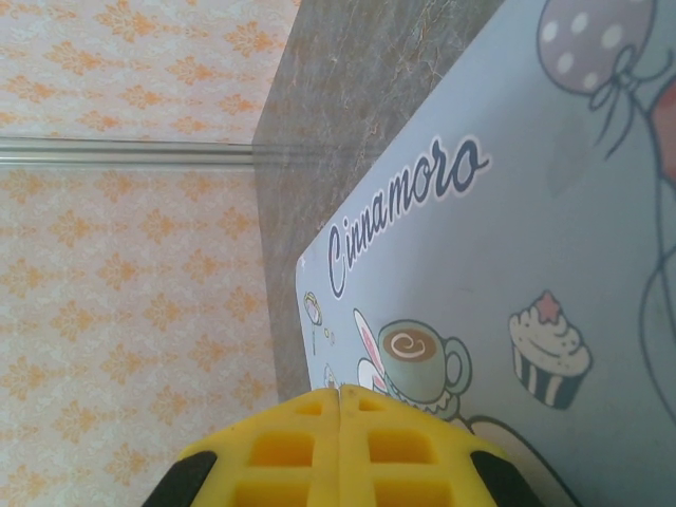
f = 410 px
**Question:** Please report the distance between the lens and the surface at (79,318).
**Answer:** Depth: 24.1 inches.

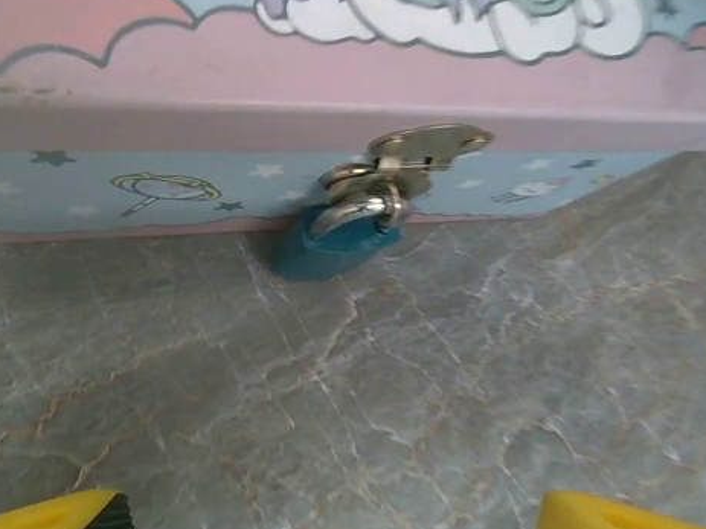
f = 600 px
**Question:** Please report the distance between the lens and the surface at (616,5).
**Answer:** Depth: 4.4 inches.

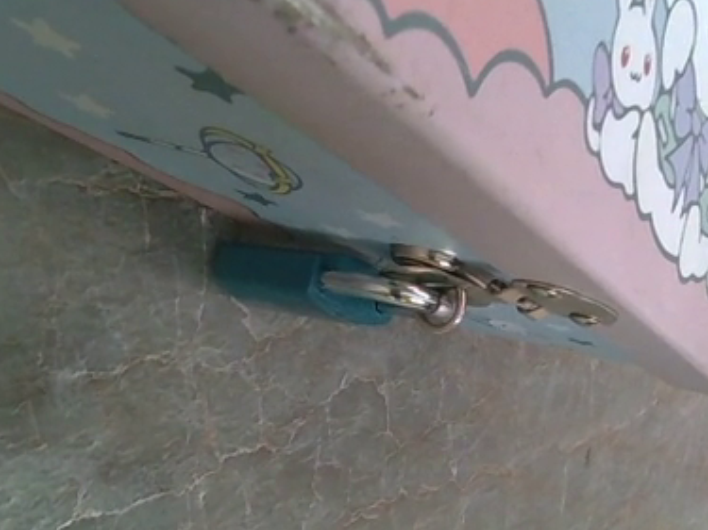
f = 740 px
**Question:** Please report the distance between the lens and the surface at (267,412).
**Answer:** Depth: 6.1 inches.

